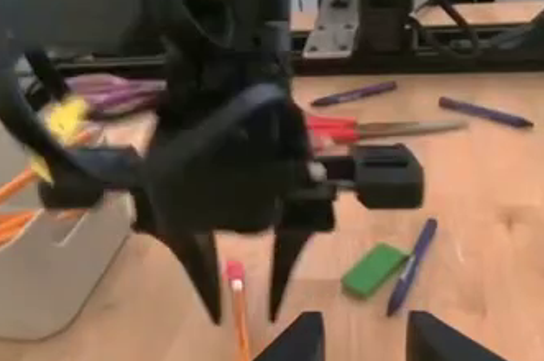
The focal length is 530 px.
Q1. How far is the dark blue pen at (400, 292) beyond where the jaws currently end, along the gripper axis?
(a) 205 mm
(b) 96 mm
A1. (a)

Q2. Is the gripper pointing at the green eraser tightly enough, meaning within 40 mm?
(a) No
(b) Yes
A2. (a)

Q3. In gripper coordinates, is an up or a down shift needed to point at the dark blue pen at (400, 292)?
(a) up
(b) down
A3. (b)

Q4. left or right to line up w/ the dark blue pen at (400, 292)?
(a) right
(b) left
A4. (a)

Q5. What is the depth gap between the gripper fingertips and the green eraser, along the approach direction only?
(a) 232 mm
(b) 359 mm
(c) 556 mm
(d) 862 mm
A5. (a)

